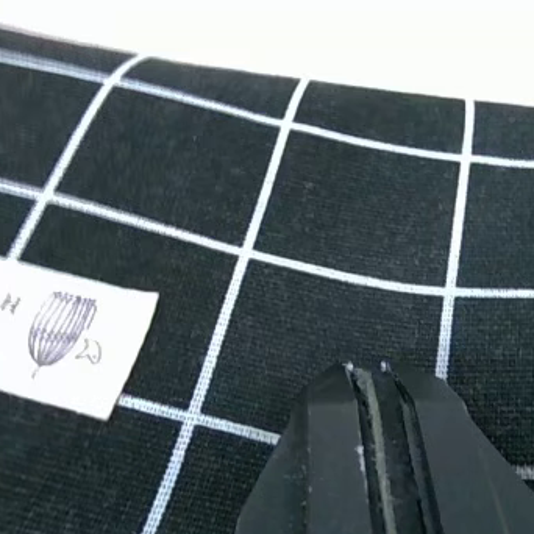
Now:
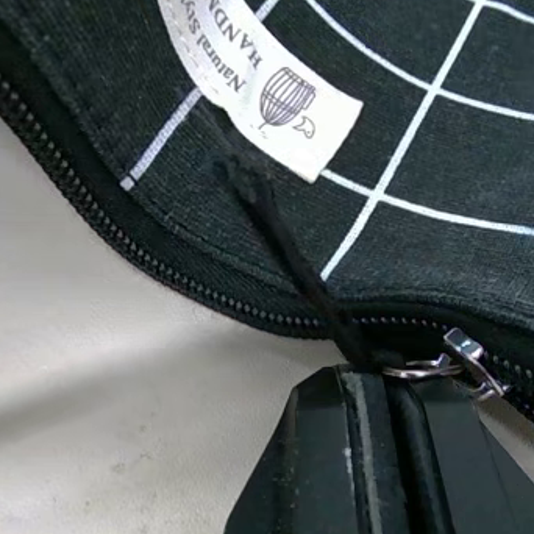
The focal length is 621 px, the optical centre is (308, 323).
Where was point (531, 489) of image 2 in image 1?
on the gripper
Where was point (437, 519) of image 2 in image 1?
on the gripper
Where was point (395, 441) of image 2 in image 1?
on the gripper
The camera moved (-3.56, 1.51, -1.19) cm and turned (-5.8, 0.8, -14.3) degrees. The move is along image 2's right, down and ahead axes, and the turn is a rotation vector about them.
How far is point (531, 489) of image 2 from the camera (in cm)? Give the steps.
Same point in image 1: it moves with the camera, so can't triangulate
Depth by eye ≈ 6.6 cm
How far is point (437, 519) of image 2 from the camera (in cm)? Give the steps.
Same point in image 1: it moves with the camera, so can't triangulate
Depth by eye ≈ 6.2 cm
